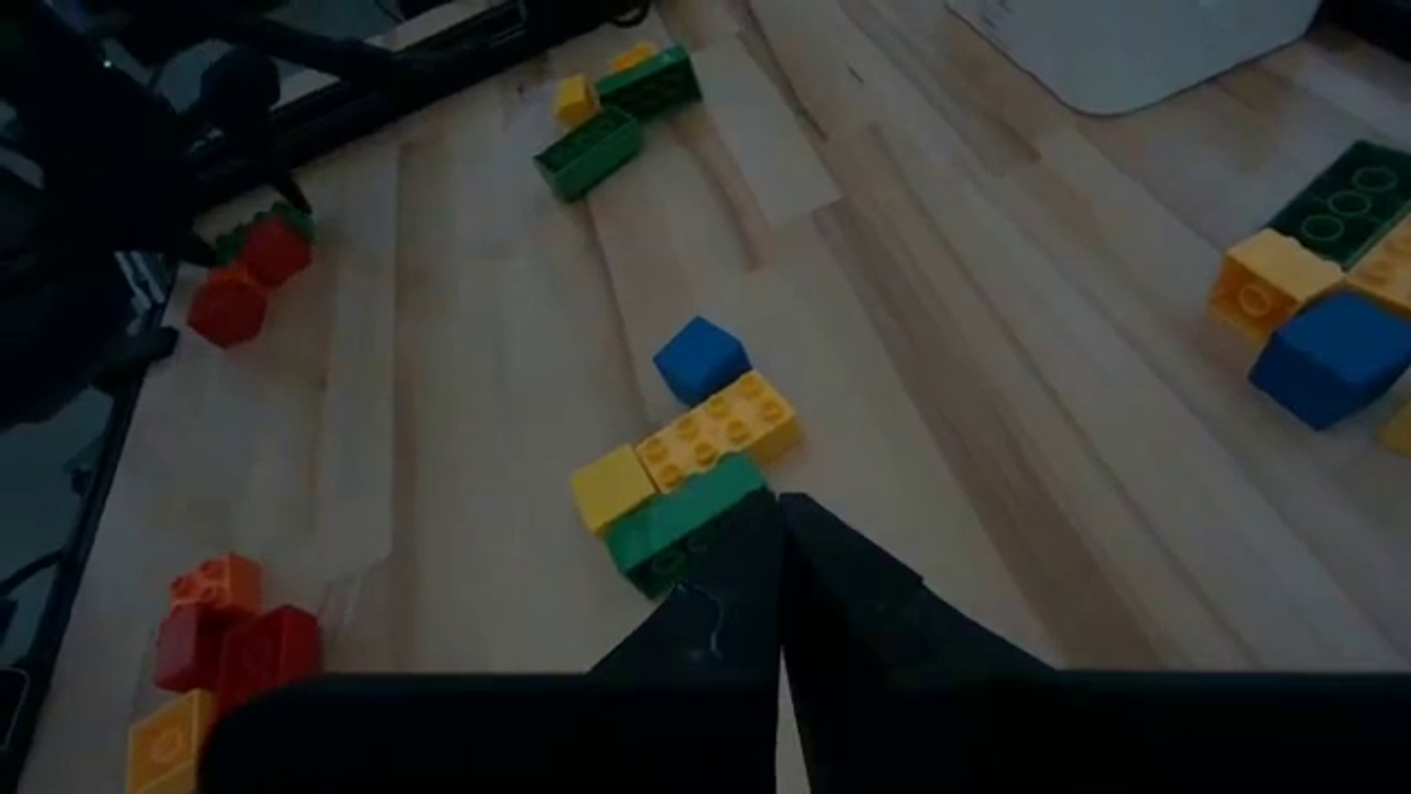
[INFO] the blue cube @ (x=702, y=362) physical width: 3.5 centimeters
[INFO] straight-line distance the yellow brick @ (x=1275, y=276) to the green block @ (x=1350, y=208): 5.2 centimeters
[INFO] the yellow brick @ (x=1275, y=276) depth (from camera): 25.3 centimeters
